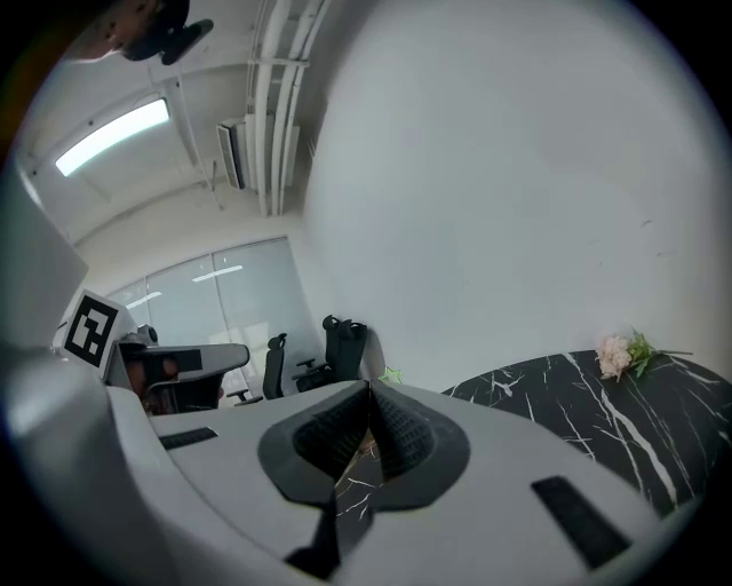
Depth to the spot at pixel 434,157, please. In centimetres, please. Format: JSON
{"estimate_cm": 57.6}

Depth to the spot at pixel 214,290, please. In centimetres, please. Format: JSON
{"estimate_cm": 198.0}

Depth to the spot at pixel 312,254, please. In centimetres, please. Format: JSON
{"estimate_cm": 249.0}

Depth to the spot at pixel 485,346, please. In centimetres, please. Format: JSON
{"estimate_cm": 63.6}

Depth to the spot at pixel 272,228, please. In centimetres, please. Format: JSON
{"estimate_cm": 244.7}

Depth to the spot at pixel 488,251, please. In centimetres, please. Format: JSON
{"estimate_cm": 53.4}

